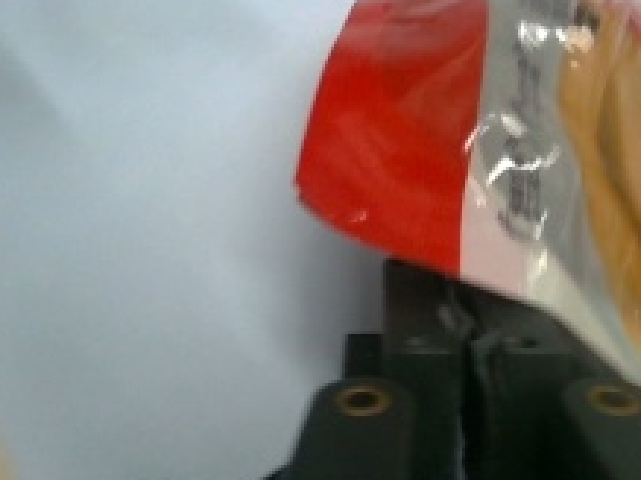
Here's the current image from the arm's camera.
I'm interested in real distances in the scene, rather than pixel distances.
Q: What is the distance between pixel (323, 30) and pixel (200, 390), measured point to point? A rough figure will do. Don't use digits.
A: eight centimetres
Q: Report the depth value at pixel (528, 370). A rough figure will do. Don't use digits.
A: seven centimetres
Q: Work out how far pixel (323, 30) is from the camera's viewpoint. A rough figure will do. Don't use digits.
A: fourteen centimetres
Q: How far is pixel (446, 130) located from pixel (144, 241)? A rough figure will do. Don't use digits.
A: seven centimetres
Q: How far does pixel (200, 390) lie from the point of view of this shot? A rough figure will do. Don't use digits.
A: twelve centimetres
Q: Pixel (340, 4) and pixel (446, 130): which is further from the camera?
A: pixel (340, 4)
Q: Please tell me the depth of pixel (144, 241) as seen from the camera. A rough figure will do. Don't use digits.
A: thirteen centimetres
